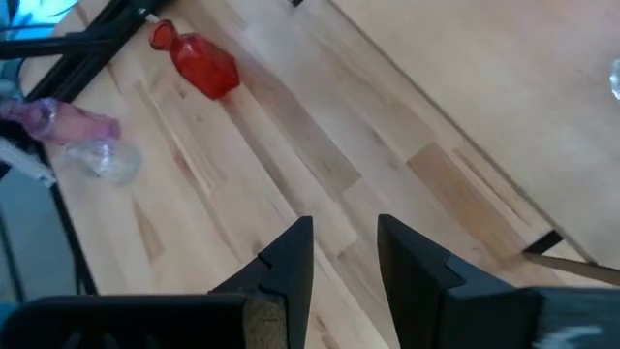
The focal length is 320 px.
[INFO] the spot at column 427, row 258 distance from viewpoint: 0.073 m.
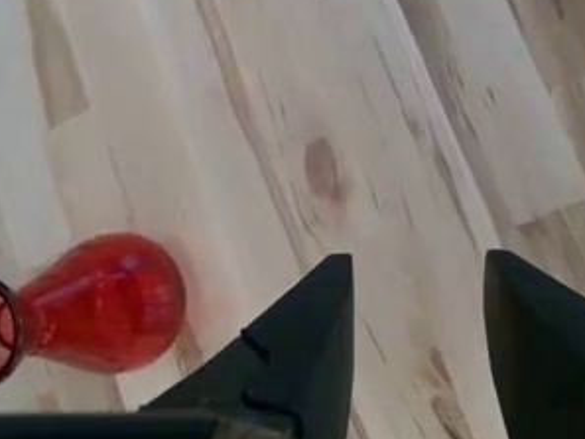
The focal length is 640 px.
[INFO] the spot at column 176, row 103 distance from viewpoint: 0.344 m.
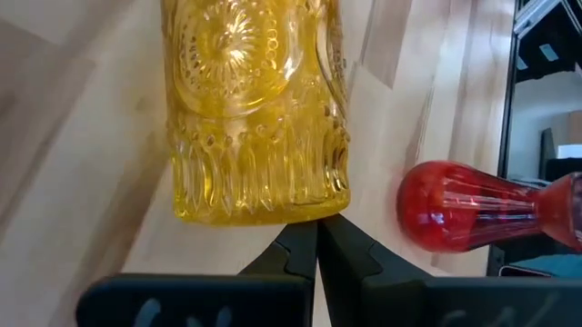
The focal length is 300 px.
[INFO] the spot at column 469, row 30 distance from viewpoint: 0.321 m.
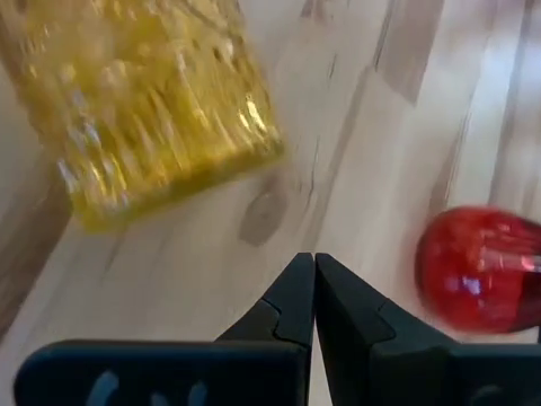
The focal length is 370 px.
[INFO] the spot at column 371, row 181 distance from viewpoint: 0.191 m.
